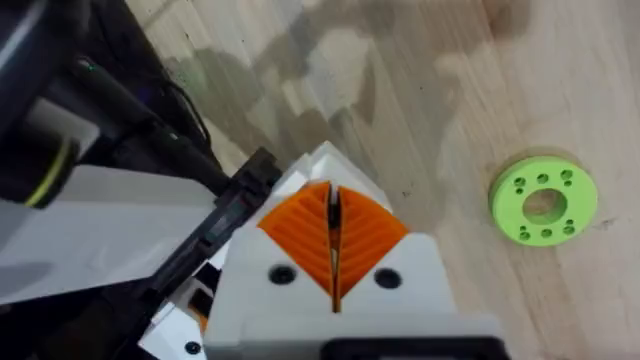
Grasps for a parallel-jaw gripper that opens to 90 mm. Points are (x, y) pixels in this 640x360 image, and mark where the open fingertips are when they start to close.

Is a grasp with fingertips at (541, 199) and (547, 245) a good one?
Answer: Yes

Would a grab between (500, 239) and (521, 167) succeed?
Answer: No

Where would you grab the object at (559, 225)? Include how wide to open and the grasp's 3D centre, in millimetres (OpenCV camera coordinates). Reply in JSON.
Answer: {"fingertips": [[532, 207], [562, 130]], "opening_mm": 78, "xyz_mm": [207, -4, 341]}

